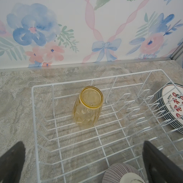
Q1. how far do the fingers have to go forward to get to the purple-striped bowl at (122, 172)
A1. 85 millimetres

Q2. Going by the picture from the wrist, should the gripper shift up or shift down to point at the purple-striped bowl at (122, 172)?
A2. down

Q3. what's the side-to-side gap from the fingers to the purple-striped bowl at (122, 172)
A3. right 87 millimetres

